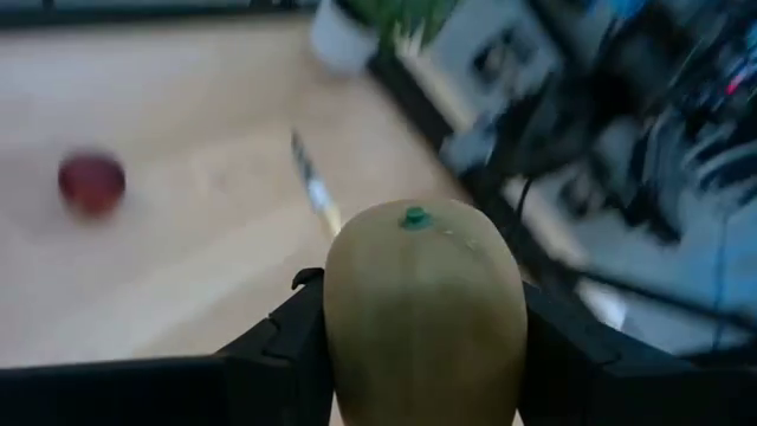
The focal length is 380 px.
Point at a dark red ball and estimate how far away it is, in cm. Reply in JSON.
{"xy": [90, 173], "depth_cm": 28.6}
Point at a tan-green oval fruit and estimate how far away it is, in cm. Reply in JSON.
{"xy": [424, 303], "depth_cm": 7.2}
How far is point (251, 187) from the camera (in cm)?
40.0
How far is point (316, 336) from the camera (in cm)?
7.1
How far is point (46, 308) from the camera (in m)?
0.269
